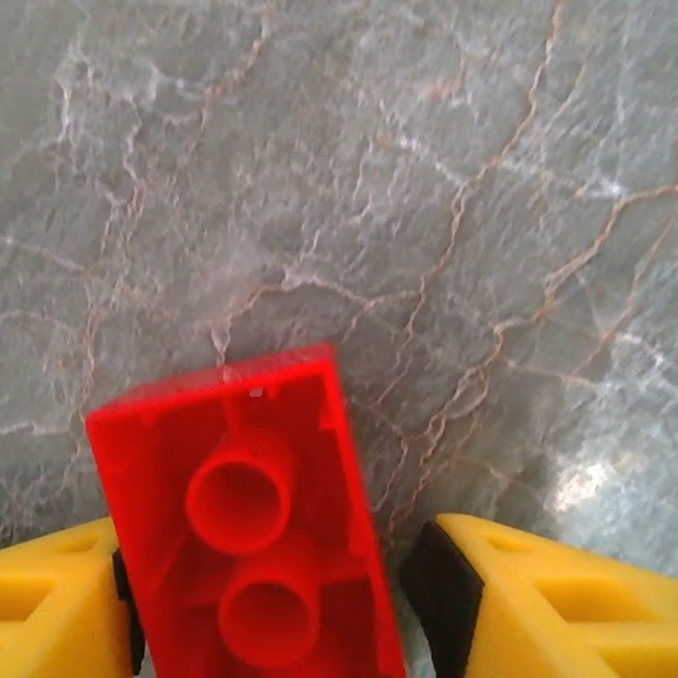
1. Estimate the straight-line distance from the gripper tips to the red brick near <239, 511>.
It's 21 mm.
